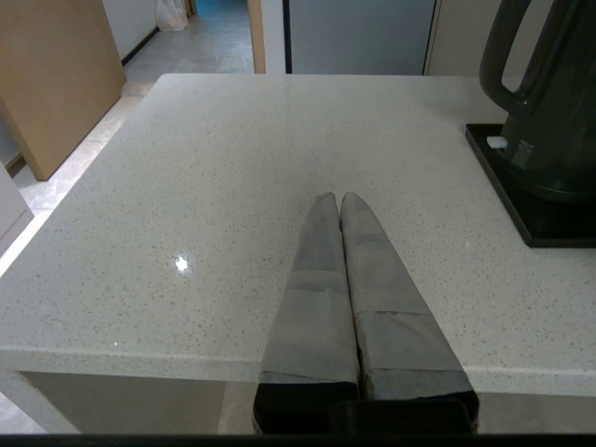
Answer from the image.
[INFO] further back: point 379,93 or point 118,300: Point 379,93
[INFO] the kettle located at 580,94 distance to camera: 15.1 inches
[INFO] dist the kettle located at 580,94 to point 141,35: 124.9 inches
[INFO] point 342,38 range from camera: 64.8 inches
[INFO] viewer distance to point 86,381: 16.5 inches
